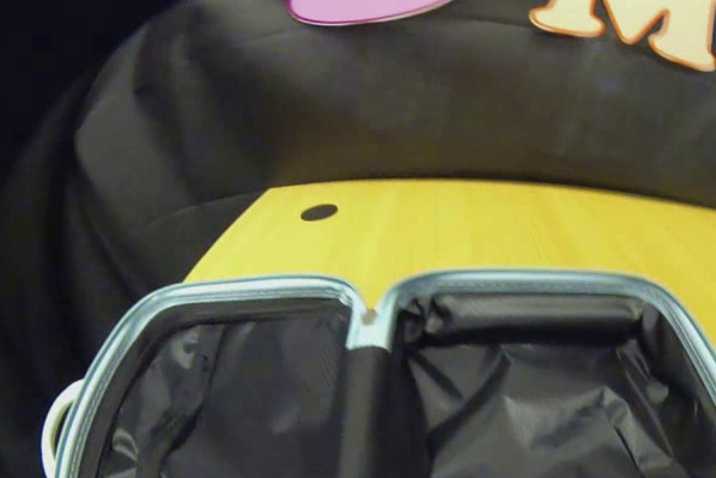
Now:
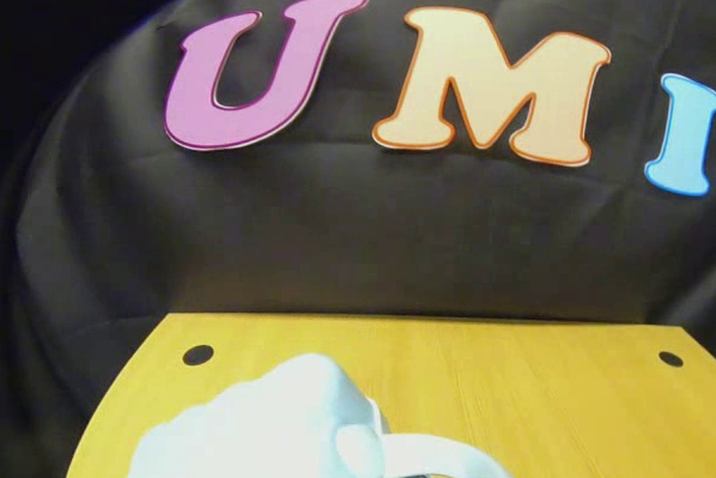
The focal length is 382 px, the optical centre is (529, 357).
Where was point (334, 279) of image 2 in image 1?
[471, 145]
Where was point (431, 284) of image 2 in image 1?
[568, 157]
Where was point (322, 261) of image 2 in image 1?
[461, 126]
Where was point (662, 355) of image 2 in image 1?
out of view
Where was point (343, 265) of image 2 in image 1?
[482, 130]
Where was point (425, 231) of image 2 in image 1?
[568, 105]
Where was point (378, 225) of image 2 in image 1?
[523, 95]
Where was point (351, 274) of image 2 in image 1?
[489, 141]
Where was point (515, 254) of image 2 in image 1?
[648, 137]
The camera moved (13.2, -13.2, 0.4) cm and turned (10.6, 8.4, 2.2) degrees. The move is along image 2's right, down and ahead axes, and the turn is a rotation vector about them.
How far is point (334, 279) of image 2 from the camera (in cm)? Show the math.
Same point in image 1: (471, 145)
Lens distortion: too large to triangulate
Depth ≈ 55.2 cm
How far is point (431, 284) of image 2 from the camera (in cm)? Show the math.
Same point in image 1: (568, 157)
Lens distortion: too large to triangulate
Depth ≈ 62.8 cm
